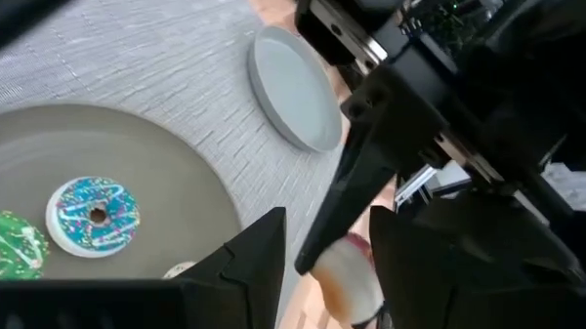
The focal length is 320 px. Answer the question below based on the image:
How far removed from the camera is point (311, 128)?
470 millimetres

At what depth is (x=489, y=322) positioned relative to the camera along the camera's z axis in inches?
1.88

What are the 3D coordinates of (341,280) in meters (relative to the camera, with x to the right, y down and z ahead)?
(0.018, 0.042, 0.114)

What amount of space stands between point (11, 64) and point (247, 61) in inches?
9.81

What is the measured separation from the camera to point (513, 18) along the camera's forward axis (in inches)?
4.44

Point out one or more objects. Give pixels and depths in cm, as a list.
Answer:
- tiny blue donut (93, 215): 18.9 cm

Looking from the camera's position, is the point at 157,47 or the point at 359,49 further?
the point at 157,47

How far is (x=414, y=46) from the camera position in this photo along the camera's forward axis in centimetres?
11.3

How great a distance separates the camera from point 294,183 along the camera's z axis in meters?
0.40

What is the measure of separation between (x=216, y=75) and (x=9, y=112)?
0.676ft

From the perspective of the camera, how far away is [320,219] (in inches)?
5.03

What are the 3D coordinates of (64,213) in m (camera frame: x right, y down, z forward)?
(-0.128, 0.027, 0.179)

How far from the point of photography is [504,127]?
111mm

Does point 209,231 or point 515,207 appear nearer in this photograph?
point 515,207

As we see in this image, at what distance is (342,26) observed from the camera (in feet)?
0.43

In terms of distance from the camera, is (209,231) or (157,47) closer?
(209,231)

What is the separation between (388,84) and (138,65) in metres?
0.24

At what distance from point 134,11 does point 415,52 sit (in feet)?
0.92
